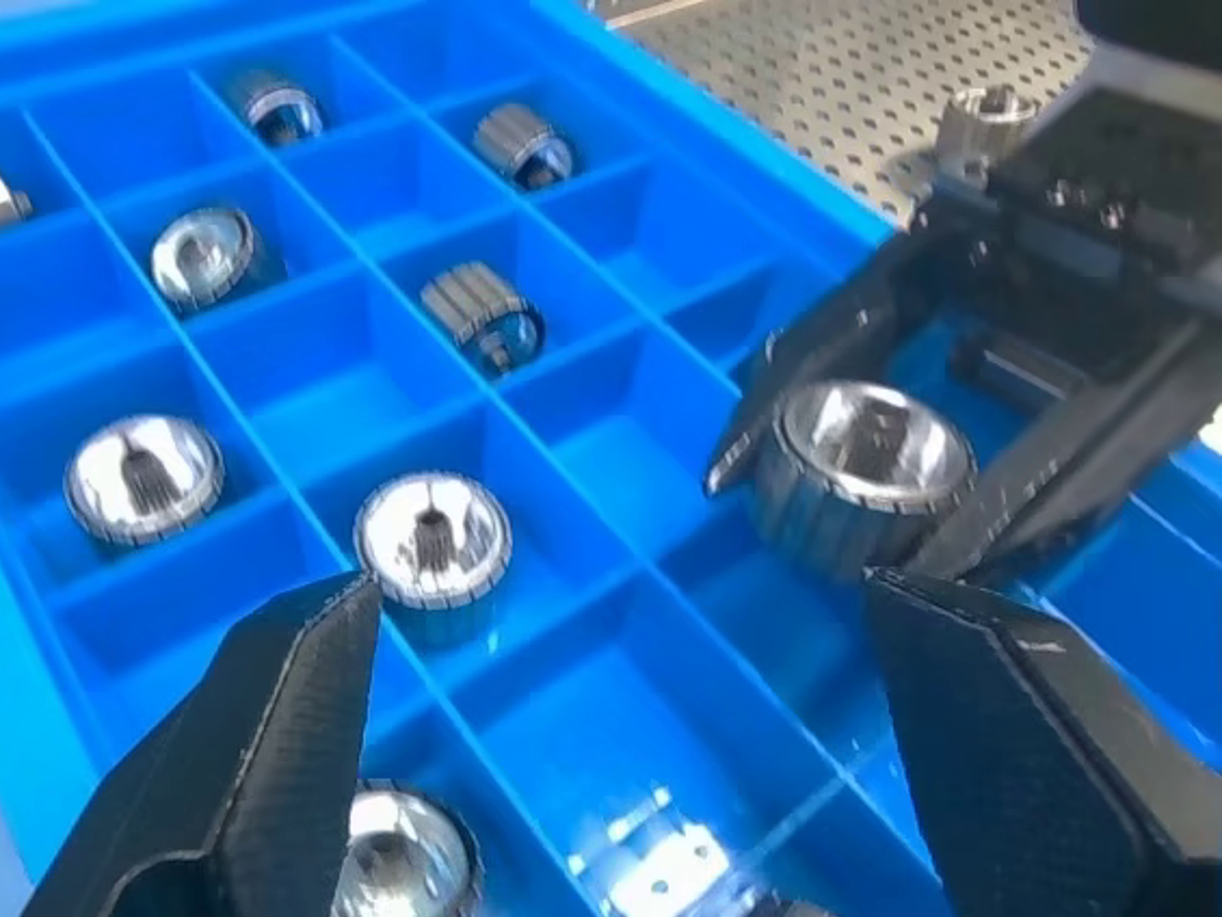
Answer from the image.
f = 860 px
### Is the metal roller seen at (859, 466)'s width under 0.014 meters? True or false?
False

